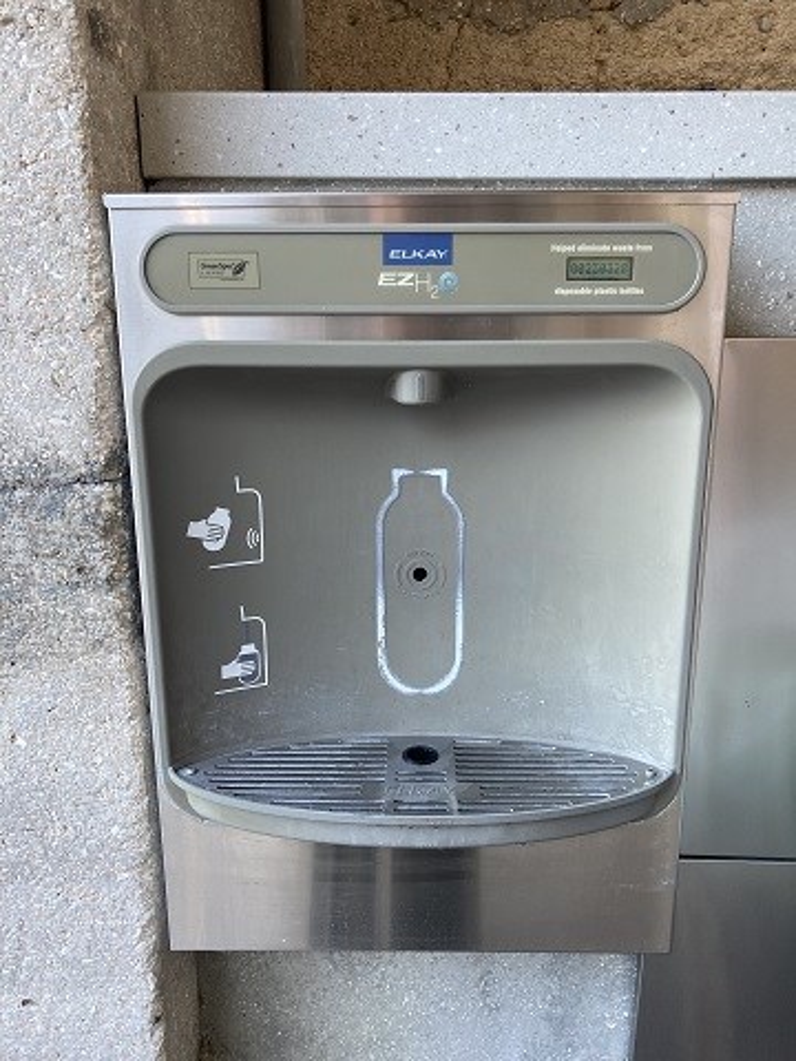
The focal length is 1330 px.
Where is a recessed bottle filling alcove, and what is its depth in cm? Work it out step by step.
Position in the image: (425, 591)
Edge pixels: (160, 617), (695, 564)
Size in the image = sqrt((695 - 160)^2 + (617 - 564)^2) = 538 px
True size: about 43.8 cm
Distance from the camera = focal length * true size / size in the image = 1330 * 43.8 / 538 = 108.3 cm
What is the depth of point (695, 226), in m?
0.985
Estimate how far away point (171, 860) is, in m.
1.123
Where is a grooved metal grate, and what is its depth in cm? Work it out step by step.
Position in the image: (425, 776)
Edge pixels: (177, 772), (668, 776)
Size in the image = sqrt((668 - 177)^2 + (776 - 772)^2) = 491 px
True size: about 40.0 cm
Distance from the camera = focal length * true size / size in the image = 1330 * 40.0 / 491 = 108.4 cm
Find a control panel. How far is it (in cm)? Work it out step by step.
Position in the image: (427, 270)
Edge pixels: (144, 270), (702, 266)
Size in the image = sqrt((702 - 144)^2 + (270 - 266)^2) = 558 px
True size: about 41.4 cm
Distance from the camera = focal length * true size / size in the image = 1330 * 41.4 / 558 = 98.7 cm
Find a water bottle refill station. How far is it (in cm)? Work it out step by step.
Position in the image: (421, 558)
Edge pixels: (421, 193), (421, 942)
Size in the image = 942 - 193 = 749 px
True size: about 60.5 cm
Distance from the camera = focal length * true size / size in the image = 1330 * 60.5 / 749 = 107.4 cm
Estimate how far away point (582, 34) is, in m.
1.448
